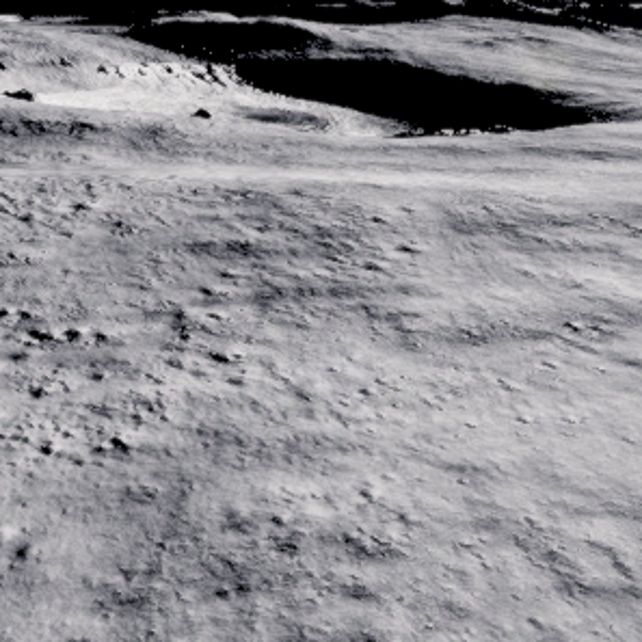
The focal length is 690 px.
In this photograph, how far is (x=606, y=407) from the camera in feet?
56.1

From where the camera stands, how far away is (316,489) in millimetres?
15428

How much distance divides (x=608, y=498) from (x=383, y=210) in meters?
28.9

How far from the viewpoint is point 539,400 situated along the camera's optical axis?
18.0 metres

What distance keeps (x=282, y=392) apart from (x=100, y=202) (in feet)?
88.1

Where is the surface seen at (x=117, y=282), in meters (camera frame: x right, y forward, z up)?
(-8.08, 31.02, 1.88)

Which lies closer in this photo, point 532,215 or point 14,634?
point 14,634

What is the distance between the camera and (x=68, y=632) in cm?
1265

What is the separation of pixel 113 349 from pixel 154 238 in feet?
42.3

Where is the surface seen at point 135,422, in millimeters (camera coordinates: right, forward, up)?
(-4521, 19803, -2402)

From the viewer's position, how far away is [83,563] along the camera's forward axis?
47.1 ft

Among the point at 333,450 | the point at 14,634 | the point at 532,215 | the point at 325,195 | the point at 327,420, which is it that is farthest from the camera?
the point at 325,195

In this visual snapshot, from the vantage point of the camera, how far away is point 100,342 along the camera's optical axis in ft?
82.6

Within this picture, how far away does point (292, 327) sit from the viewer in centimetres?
2523

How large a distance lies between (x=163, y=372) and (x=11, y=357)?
209 inches

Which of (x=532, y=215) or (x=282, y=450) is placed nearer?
(x=282, y=450)

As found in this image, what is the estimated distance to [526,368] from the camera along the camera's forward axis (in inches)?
794

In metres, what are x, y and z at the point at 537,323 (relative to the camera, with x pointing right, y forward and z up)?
(7.65, 23.77, -0.09)

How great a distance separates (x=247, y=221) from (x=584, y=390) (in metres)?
24.5

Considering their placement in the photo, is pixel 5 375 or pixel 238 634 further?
pixel 5 375

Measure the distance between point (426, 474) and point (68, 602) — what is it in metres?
6.68

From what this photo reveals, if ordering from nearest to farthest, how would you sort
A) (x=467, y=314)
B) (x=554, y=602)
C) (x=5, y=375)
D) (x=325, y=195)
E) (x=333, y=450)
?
(x=554, y=602)
(x=333, y=450)
(x=5, y=375)
(x=467, y=314)
(x=325, y=195)

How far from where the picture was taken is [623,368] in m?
19.4
